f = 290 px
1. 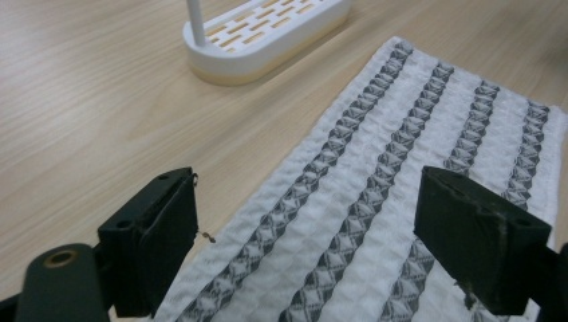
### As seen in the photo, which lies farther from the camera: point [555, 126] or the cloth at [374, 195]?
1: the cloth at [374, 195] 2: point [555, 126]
2

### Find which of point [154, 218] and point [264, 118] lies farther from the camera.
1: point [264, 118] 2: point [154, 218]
1

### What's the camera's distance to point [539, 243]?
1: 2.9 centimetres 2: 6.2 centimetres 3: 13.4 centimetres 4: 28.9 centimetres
2

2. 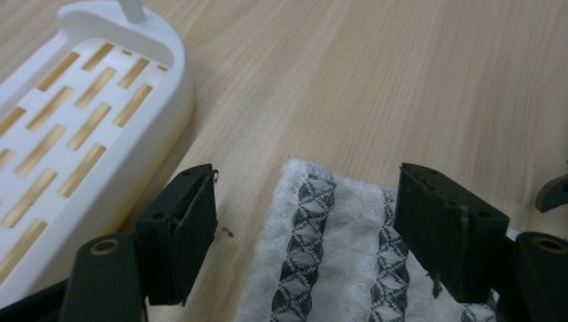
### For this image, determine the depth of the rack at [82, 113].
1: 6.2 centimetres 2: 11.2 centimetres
2

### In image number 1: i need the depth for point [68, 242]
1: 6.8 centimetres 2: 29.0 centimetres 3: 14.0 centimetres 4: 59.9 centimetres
3

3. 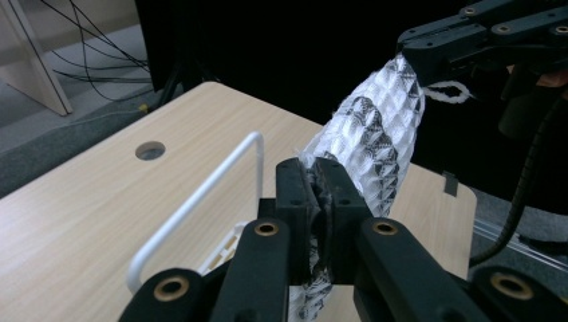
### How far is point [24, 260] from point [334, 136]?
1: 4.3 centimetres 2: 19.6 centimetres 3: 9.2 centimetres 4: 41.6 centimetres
4

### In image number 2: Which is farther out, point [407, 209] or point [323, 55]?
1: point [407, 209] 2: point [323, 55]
2

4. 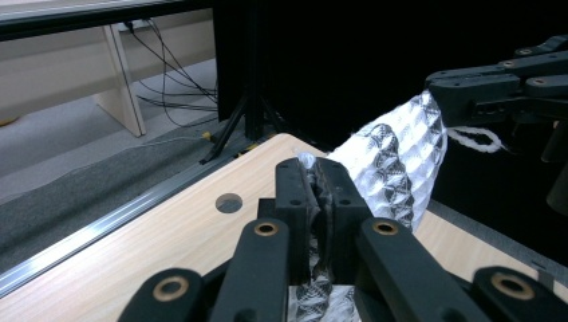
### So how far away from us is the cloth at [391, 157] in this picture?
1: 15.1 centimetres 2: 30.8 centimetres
1

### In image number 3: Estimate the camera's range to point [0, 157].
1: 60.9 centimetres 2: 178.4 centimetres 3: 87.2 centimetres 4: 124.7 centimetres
4

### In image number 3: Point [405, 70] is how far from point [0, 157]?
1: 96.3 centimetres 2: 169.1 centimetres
2

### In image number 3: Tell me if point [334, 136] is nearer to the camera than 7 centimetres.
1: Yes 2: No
2

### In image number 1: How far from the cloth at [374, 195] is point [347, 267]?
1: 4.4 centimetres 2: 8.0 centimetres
1

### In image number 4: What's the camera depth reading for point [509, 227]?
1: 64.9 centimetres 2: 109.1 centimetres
2

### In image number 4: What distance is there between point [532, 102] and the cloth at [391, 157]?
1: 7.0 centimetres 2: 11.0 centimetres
1

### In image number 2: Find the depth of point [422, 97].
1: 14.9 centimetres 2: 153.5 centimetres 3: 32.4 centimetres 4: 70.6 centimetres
1

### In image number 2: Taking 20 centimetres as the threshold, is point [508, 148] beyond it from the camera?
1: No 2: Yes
1

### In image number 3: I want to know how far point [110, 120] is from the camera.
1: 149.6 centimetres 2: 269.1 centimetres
1

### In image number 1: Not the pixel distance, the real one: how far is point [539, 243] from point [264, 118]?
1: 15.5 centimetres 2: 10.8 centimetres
1

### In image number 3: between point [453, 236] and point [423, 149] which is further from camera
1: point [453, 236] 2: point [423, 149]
2

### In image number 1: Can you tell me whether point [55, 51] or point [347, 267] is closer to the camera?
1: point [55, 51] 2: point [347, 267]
2

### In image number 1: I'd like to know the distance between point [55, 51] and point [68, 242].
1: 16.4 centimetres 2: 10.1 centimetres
1

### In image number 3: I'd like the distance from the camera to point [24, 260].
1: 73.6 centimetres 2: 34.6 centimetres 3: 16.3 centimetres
2

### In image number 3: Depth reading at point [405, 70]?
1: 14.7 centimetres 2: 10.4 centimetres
1

